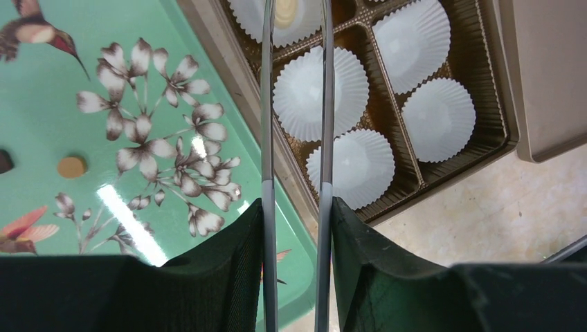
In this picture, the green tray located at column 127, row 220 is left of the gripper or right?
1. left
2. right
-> 1
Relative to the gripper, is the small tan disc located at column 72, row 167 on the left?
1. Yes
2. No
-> 1
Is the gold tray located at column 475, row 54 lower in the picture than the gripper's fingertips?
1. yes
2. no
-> 2
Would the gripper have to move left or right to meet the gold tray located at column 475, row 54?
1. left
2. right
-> 2
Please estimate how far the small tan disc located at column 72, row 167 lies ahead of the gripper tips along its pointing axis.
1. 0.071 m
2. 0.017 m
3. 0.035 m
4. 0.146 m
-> 1
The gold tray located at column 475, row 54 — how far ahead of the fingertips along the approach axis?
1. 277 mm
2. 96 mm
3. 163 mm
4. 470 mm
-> 3
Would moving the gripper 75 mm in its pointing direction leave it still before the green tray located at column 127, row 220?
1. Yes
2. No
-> 2
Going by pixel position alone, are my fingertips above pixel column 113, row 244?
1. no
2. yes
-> 2
